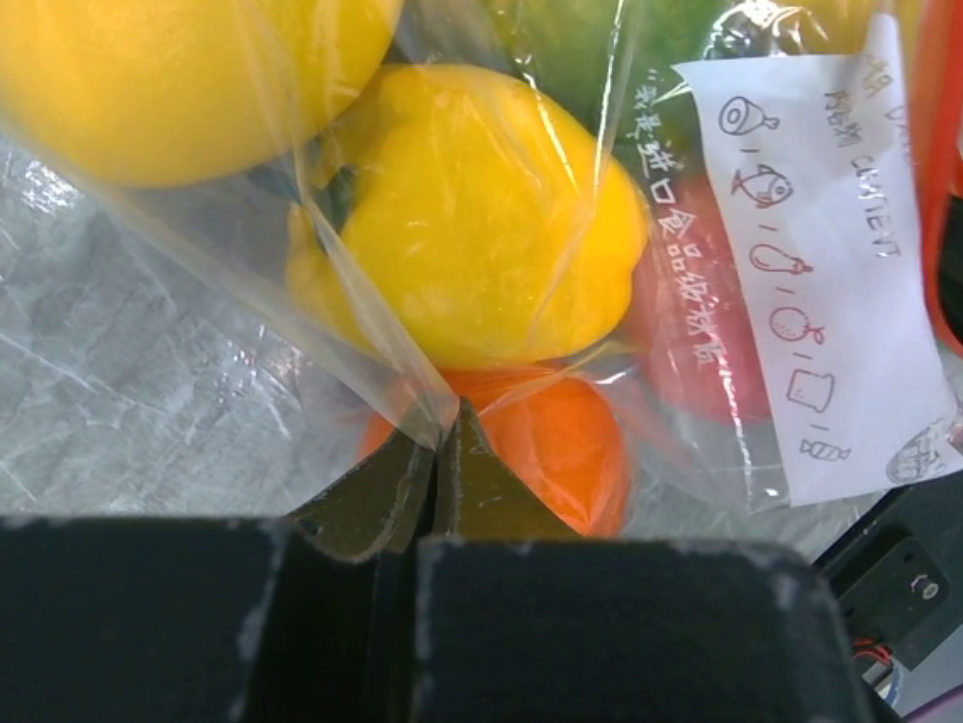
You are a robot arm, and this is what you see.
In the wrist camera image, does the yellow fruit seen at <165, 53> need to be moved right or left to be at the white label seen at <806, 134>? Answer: right
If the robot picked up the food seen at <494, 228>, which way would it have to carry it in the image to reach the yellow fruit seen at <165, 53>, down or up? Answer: up
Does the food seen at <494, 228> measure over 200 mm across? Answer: no
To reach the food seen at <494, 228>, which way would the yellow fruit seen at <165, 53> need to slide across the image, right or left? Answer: right
